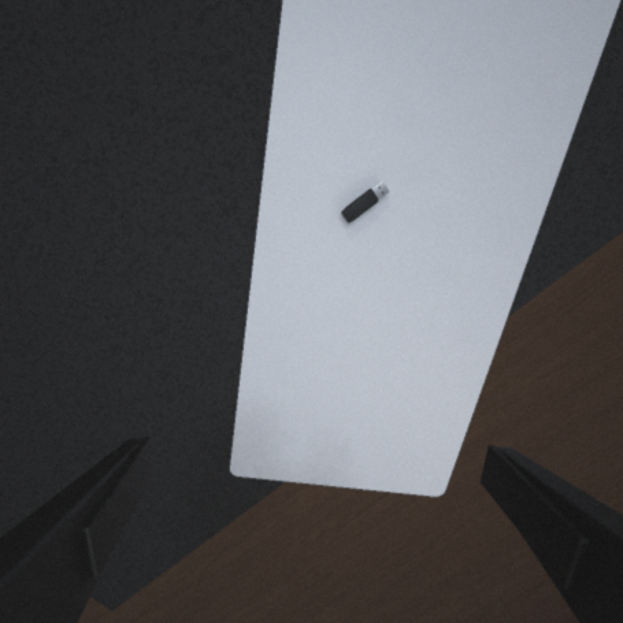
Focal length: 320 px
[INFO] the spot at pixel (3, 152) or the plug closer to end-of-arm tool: The plug
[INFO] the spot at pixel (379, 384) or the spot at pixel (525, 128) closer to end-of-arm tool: The spot at pixel (379, 384)
